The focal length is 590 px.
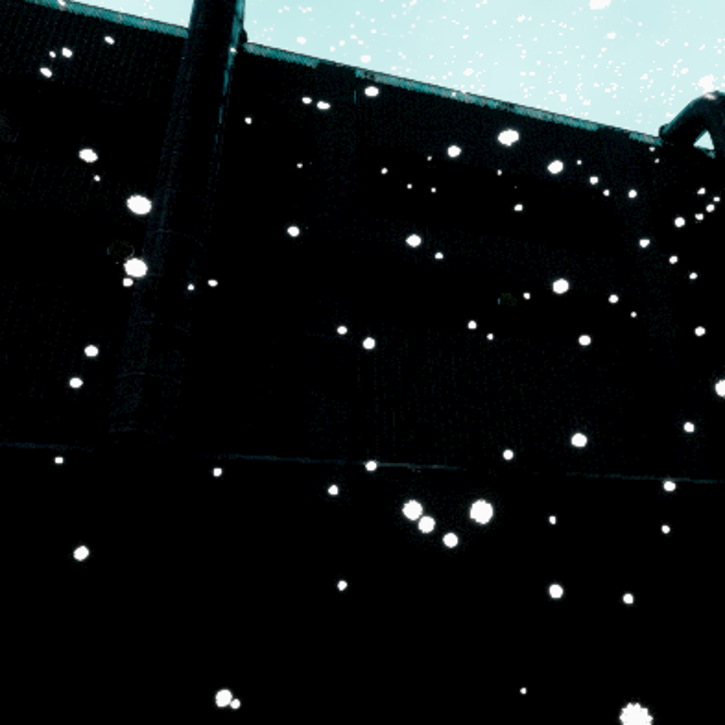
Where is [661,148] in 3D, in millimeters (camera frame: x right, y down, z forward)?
(8839, -6421, 16598)

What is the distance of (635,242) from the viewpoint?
47.6 feet

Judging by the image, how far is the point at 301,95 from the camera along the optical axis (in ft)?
46.1

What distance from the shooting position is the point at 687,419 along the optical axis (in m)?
12.7

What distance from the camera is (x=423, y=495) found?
1089 cm

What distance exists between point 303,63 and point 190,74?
14.0 feet

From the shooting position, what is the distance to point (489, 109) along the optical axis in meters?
15.5

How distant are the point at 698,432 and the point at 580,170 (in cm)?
744

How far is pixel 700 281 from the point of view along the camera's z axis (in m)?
14.8

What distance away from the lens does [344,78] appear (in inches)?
564

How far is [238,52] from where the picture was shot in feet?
46.3

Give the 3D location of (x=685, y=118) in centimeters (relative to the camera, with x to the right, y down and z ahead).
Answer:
(954, -729, 1651)

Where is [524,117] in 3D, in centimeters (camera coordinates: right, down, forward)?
(450, -686, 1569)

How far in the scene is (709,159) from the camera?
17.0 metres
